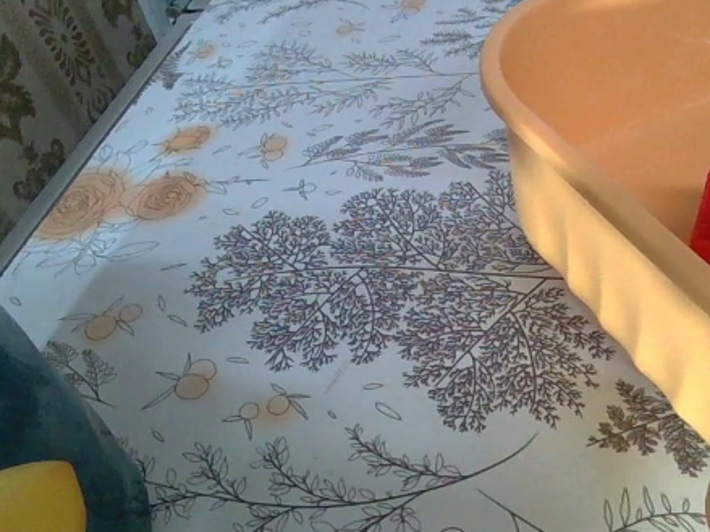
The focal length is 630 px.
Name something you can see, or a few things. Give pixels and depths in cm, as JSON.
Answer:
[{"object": "orange bin", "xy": [587, 193], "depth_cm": 13.6}]

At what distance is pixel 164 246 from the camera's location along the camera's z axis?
0.248 meters

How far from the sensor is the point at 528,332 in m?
0.189

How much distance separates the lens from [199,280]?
0.231 m

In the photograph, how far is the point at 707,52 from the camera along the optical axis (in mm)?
223

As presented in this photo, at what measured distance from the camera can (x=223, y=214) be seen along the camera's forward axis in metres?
0.254

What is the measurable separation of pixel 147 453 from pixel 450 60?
0.217 m

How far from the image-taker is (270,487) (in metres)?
0.173

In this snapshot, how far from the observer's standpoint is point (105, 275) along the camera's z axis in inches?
9.54

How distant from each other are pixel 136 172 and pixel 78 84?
15.9 cm

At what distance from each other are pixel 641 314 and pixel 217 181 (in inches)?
7.15

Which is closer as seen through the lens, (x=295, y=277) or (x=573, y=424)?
(x=573, y=424)

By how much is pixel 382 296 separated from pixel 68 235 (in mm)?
140

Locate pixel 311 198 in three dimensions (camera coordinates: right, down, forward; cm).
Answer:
(-1.7, -2.7, 25.0)

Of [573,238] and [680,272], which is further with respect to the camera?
[573,238]

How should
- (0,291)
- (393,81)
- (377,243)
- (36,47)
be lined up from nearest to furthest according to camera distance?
(377,243) < (0,291) < (393,81) < (36,47)

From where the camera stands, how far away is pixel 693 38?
21.8cm

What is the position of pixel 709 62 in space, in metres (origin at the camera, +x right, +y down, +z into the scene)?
(0.131, -0.076, 0.226)
